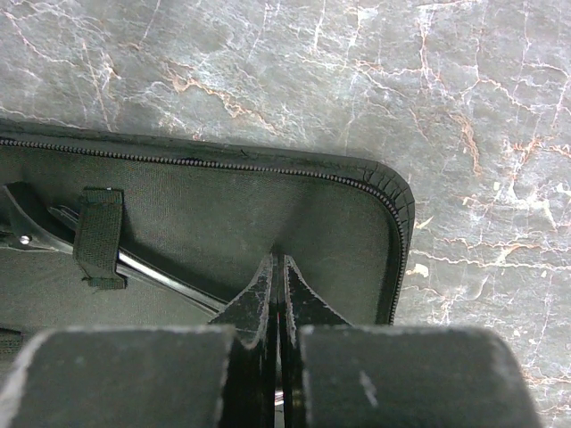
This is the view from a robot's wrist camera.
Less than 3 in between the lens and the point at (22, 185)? Nope
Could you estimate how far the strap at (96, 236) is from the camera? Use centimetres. Roughly 13.7 cm
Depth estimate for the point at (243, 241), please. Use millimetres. Roughly 151 mm
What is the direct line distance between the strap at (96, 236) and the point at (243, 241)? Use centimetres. Roughly 5.8 cm
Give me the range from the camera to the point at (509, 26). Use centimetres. Roughly 14.5 cm
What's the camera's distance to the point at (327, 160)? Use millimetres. Roughly 146 mm
